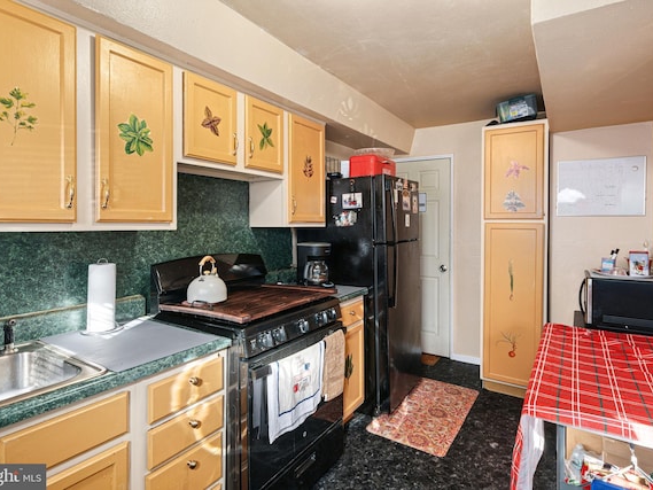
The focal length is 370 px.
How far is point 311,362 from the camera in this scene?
1.89m

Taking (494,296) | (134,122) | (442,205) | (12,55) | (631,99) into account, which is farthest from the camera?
(442,205)

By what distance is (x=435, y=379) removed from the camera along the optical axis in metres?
3.35

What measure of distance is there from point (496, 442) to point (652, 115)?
2477 millimetres

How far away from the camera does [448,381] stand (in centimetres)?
329

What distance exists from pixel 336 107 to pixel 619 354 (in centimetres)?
222

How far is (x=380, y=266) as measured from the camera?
2627 millimetres

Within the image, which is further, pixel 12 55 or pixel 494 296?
pixel 494 296

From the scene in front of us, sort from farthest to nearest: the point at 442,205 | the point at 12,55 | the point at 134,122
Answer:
1. the point at 442,205
2. the point at 134,122
3. the point at 12,55

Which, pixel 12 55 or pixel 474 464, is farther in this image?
pixel 474 464

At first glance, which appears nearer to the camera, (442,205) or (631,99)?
(631,99)

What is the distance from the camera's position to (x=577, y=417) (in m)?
1.15

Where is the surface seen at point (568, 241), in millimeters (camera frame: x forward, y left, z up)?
(3024, -2021, 28)

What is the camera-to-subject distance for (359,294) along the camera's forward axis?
8.38ft

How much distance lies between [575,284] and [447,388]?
4.55ft

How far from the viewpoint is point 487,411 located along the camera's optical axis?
2.75 m

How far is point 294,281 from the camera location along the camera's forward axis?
2.98m

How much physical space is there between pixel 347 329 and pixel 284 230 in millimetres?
1020

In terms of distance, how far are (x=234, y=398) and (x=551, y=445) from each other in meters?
2.08

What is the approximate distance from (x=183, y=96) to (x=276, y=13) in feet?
2.10

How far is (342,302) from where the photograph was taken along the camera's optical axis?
2.36m

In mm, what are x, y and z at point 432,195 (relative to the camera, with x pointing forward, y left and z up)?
(3837, -1111, 518)

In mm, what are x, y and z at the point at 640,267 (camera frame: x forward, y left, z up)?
(2283, -1989, -145)
